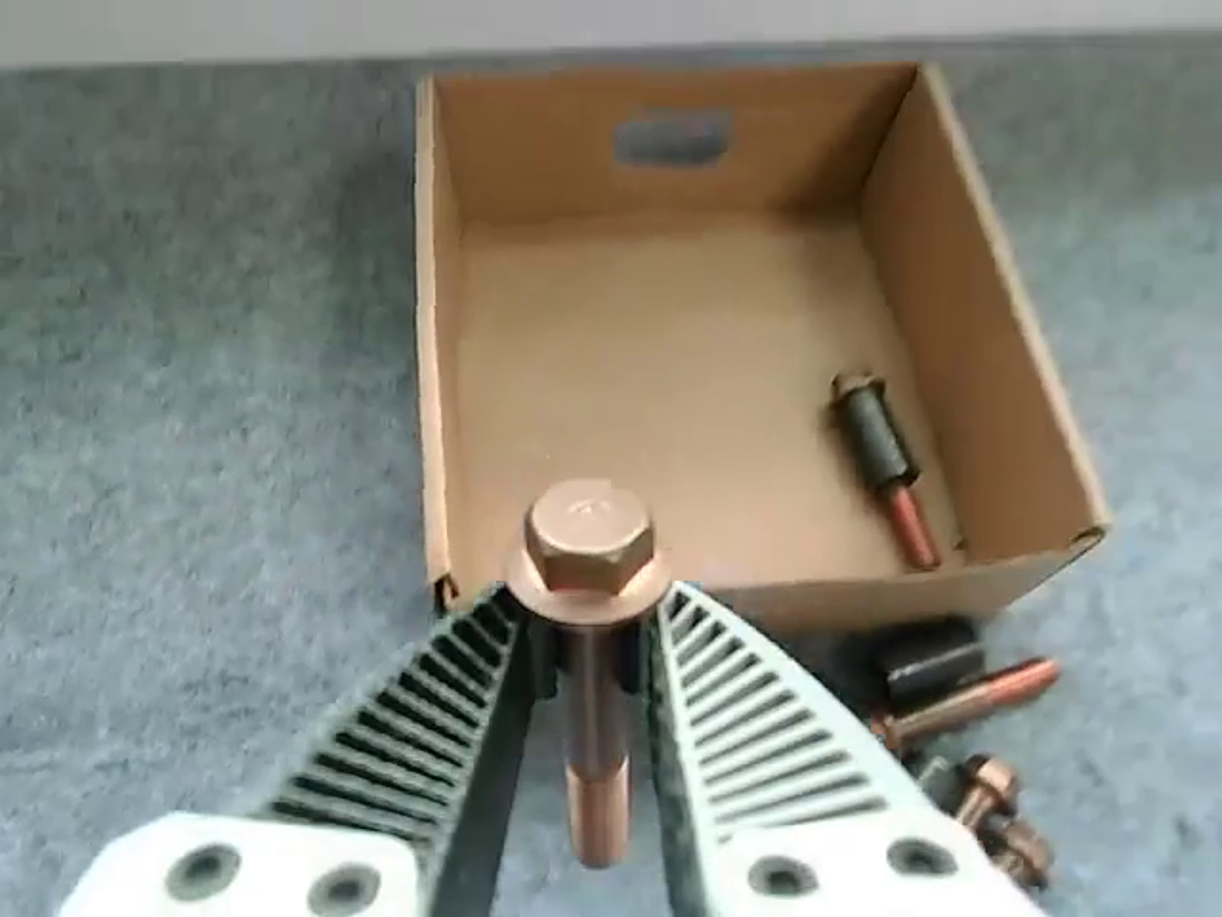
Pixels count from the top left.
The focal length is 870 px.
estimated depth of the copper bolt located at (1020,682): 26.3 centimetres.
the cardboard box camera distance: 33.7 centimetres.
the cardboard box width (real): 18.0 centimetres.
